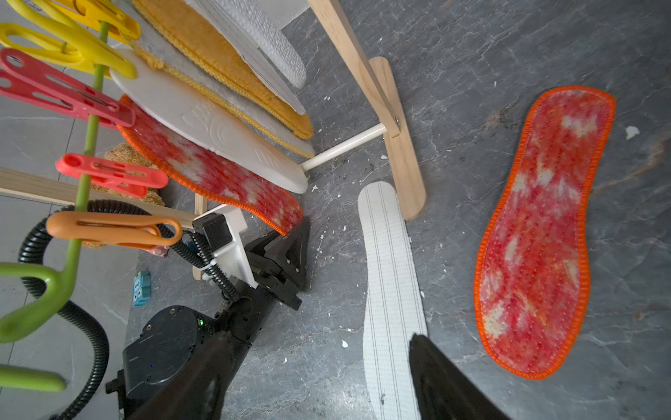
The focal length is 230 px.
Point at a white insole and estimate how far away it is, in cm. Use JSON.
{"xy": [203, 120], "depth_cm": 19.1}
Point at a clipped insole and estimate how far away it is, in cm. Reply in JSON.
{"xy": [217, 174], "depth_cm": 20.1}
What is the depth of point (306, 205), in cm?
36.8
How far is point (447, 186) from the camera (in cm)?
26.6
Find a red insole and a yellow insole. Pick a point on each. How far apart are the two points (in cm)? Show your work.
Red insole: pixel (537, 233), depth ≈ 21.2 cm
Yellow insole: pixel (232, 61), depth ≈ 24.1 cm
Difference across the image ≈ 32.9 cm
Depth difference = 24.1 − 21.2 = 2.9 cm
Straight-line distance = √(difference across the image² + depth difference²) = √(32.9² + 2.9²) = 33.0 cm
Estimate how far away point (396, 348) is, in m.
0.259
